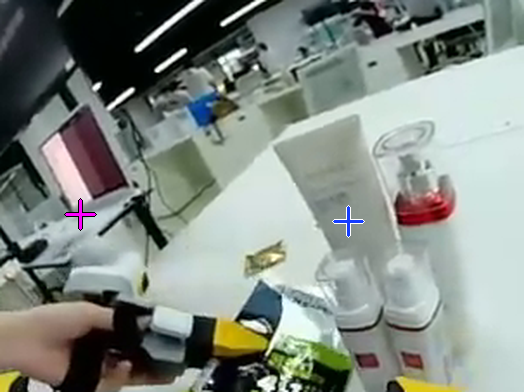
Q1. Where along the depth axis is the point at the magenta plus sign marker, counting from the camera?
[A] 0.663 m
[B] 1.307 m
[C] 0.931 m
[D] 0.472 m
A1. [C] 0.931 m

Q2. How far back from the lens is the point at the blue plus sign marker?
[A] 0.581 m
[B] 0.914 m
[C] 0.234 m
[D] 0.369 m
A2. [C] 0.234 m

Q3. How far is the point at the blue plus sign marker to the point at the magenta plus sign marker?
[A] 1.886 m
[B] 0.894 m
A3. [B] 0.894 m

